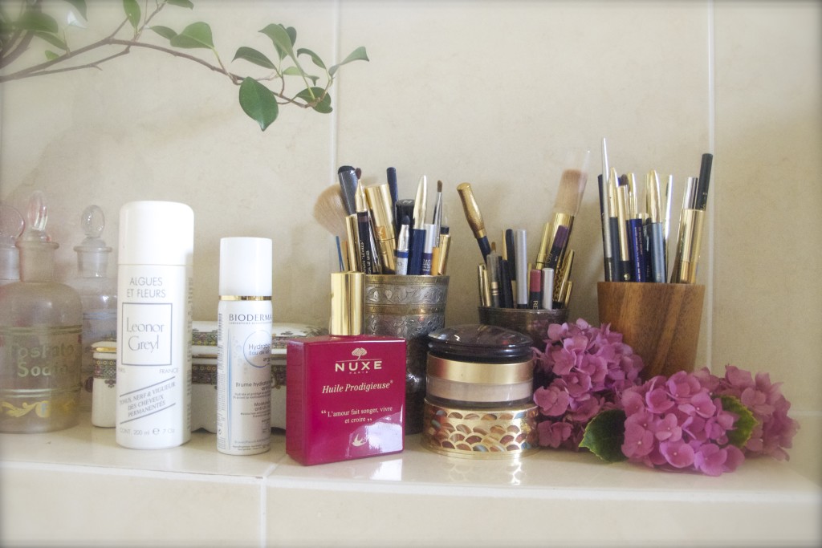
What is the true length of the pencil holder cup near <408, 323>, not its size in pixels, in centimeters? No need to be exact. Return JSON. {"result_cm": 11}
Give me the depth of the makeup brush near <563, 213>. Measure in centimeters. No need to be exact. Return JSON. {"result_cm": 50}
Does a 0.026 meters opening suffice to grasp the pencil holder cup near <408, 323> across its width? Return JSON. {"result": false}
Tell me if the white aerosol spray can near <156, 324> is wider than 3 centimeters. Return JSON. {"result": true}
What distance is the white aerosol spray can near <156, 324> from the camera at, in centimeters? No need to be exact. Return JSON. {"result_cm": 43}
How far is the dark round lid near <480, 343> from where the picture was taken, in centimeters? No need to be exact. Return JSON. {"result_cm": 42}
